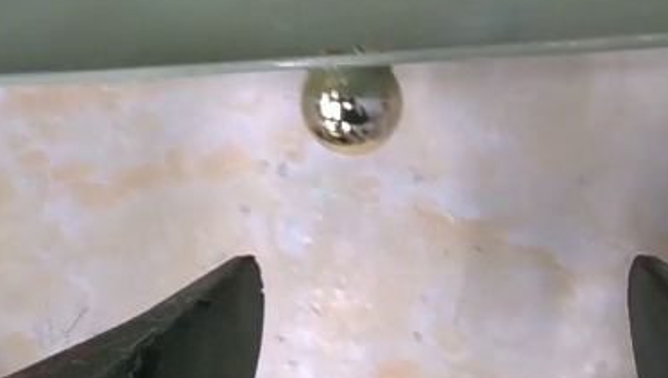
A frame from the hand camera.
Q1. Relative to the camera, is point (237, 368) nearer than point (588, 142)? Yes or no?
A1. yes

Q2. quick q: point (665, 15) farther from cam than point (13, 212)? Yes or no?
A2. no

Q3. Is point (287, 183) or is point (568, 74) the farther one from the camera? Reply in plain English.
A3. Probably point (287, 183).

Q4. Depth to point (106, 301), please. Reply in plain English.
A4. Its depth is about 291 mm.

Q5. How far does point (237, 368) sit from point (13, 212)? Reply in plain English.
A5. About 203 mm, straight-line.

